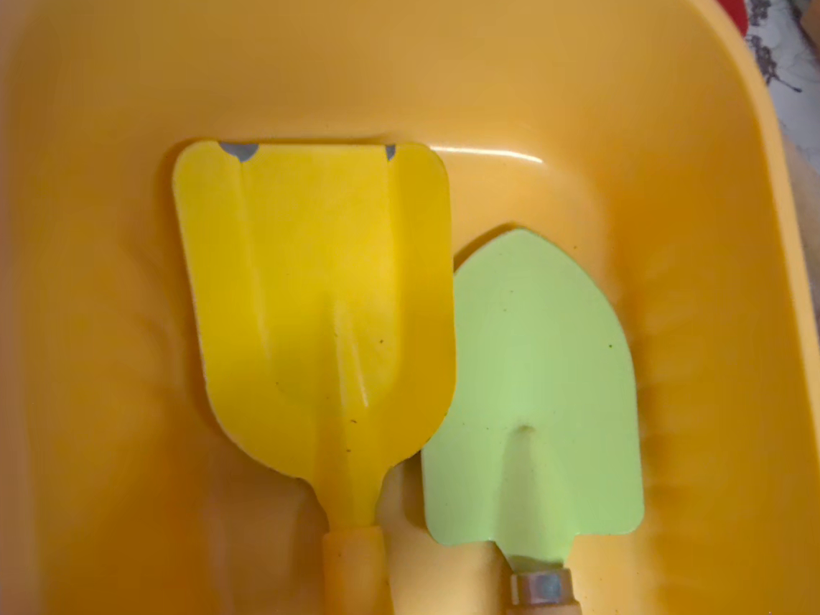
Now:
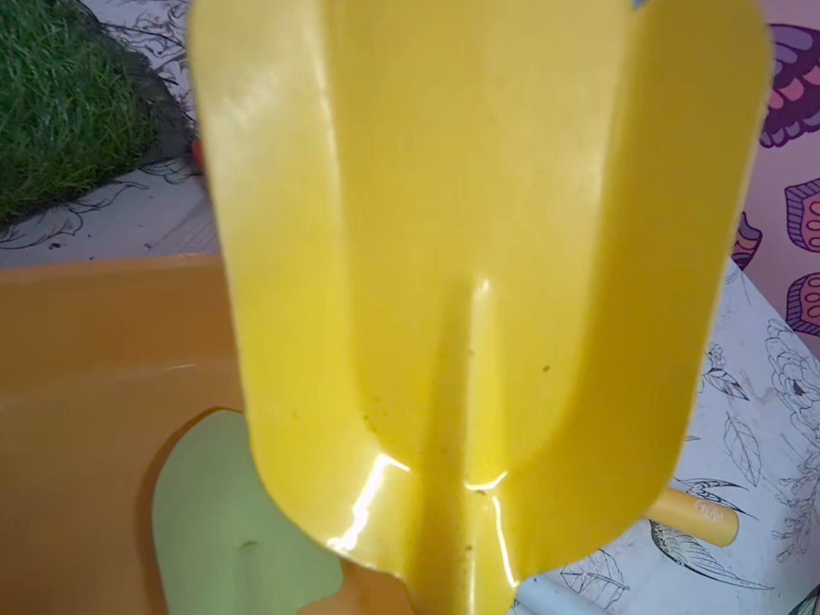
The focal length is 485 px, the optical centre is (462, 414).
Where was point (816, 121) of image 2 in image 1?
out of view
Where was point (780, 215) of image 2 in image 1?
out of view
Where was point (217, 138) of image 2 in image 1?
moved
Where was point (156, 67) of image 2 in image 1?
out of view
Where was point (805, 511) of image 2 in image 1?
out of view
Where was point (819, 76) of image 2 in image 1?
out of view
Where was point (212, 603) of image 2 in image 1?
[472, 495]
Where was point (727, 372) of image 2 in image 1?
out of view
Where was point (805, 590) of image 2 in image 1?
out of view
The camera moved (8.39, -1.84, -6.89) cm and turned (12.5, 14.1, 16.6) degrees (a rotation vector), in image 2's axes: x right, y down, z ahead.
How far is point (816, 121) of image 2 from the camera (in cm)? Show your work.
In image 1: out of view, so can't triangulate
Depth by eye ~ 43.7 cm
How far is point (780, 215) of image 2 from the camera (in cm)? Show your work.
In image 1: out of view, so can't triangulate
Depth by eye ~ 49.1 cm
